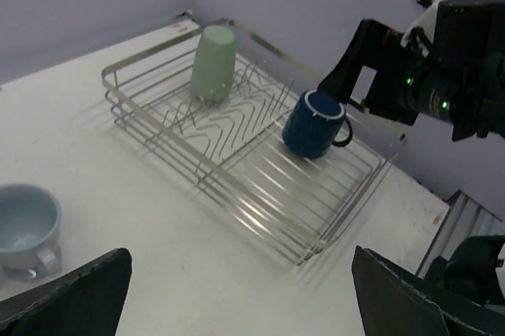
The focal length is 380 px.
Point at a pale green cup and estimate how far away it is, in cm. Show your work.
Pixel: (212, 61)
Opposite edges: (209, 103), (219, 25)
Span in pixels = √((219 - 209)² + (103 - 25)²) = 79 px
Real span ≈ 13.0 cm
Distance = focal length × real span / span in pixels = 380 × 13.0 / 79 = 62.5 cm
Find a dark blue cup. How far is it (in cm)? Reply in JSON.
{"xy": [313, 124], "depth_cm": 61.5}
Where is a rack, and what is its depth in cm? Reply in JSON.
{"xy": [262, 182], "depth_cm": 63.8}
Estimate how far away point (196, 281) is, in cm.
50.5
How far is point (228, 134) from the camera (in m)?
0.678
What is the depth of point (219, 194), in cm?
59.9
